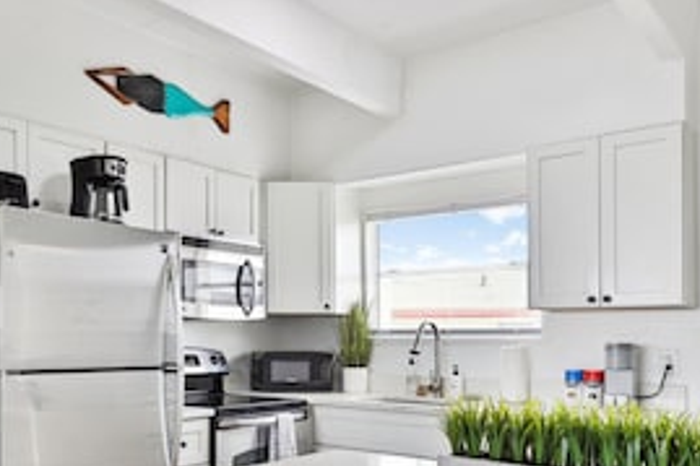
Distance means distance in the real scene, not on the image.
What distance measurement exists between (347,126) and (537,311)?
5.17 feet

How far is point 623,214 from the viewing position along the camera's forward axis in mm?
3857

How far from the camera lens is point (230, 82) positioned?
463 cm

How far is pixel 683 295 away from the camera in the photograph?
3714mm

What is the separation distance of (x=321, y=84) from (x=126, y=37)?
104cm

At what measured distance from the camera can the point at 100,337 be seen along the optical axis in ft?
9.09

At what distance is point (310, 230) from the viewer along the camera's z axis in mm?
4717

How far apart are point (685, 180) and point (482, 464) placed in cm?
272

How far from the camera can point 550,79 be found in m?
4.28

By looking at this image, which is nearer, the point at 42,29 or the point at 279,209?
the point at 42,29

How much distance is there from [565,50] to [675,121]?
65 centimetres

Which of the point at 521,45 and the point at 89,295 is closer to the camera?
the point at 89,295

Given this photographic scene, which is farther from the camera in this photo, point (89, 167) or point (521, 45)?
point (521, 45)

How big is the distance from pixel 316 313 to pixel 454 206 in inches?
39.6

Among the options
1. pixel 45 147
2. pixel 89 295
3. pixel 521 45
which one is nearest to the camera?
pixel 89 295

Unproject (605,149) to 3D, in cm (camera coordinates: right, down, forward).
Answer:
(111, -35, 393)

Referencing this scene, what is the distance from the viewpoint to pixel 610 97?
13.5ft

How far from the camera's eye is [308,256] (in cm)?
469

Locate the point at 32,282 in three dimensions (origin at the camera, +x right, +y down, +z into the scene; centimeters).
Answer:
(-112, 17, 252)

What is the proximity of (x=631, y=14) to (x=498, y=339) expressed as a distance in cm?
181

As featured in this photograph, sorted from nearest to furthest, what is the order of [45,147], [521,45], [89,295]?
[89,295], [45,147], [521,45]

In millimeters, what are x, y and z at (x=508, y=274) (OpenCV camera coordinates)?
(836, 254, 4581)

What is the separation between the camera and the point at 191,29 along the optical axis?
322 centimetres
